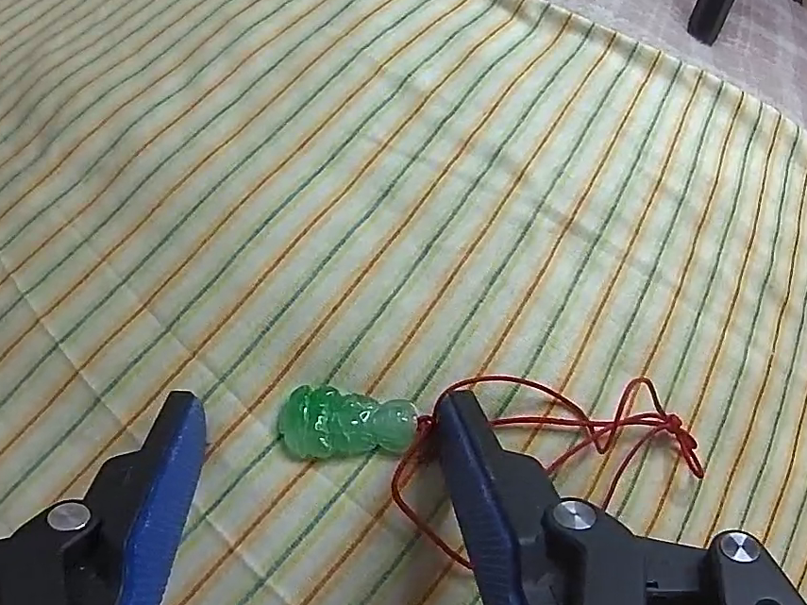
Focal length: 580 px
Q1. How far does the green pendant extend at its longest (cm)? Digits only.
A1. 3.0

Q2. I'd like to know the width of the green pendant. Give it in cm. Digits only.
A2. 1.5

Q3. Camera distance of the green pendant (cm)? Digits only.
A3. 12.0

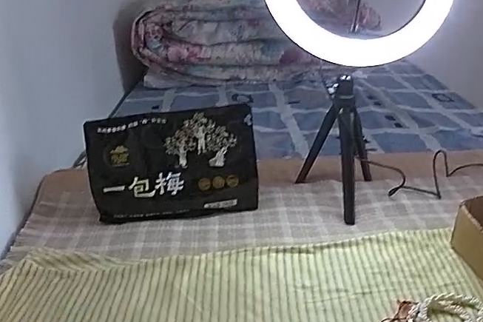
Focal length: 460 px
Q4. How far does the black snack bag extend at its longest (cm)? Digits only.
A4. 23.7

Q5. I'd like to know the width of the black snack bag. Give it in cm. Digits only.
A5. 14.8

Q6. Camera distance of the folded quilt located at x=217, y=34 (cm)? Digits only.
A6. 125.8

